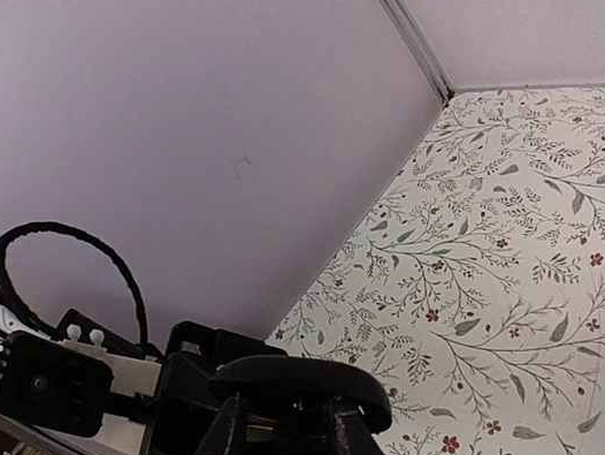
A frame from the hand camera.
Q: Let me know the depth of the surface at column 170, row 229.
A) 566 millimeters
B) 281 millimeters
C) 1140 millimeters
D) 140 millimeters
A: A)
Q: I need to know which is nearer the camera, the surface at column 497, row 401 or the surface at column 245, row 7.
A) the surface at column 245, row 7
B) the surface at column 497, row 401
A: B)
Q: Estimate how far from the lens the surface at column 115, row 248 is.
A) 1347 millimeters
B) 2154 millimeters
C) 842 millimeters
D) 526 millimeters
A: D)
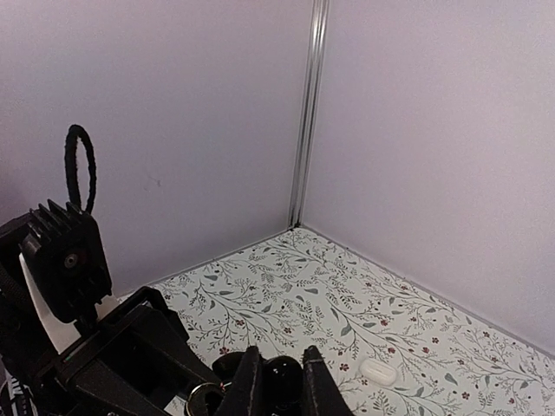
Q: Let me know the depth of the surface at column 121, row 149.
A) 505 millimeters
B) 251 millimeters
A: A)
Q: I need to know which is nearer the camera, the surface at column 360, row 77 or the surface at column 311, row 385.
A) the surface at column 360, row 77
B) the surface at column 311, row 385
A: B)
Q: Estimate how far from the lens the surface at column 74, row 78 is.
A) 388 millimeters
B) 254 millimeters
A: A)
